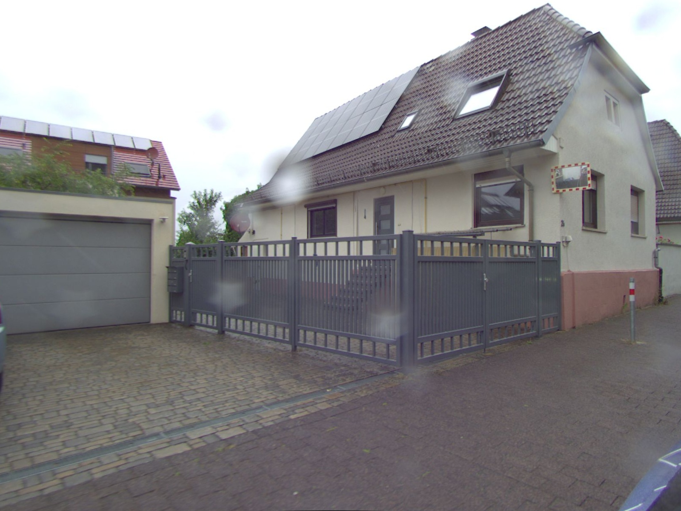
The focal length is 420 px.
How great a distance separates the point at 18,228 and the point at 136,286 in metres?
2.36

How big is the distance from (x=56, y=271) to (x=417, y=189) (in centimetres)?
850

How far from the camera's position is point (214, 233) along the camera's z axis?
2087cm

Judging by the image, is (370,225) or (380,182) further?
(370,225)

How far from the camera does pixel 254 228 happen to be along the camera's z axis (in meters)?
19.0

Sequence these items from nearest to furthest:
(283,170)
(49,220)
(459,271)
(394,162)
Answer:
(459,271), (49,220), (394,162), (283,170)

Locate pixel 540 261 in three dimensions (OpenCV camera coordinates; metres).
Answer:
(3.54, 0.10, 7.55)

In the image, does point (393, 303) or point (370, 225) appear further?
point (370, 225)

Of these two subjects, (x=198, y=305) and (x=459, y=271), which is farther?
(x=198, y=305)

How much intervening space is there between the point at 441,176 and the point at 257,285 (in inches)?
229

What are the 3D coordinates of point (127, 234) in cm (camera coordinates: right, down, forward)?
(-455, -43, 895)

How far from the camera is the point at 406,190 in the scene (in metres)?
11.7

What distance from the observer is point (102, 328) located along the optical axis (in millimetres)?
8456

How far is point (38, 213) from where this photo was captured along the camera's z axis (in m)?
7.94

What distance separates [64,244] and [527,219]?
9421mm

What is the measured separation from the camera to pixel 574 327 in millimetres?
8427

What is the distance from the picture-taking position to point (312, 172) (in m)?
16.5

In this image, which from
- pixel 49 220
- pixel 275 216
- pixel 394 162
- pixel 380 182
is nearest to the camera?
pixel 49 220

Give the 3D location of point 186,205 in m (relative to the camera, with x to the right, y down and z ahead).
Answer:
(-7.47, -2.31, 20.34)

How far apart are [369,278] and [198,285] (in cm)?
436

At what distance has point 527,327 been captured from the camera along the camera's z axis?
27.7 ft

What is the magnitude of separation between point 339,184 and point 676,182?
2168 centimetres

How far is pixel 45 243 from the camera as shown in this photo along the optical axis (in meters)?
8.02
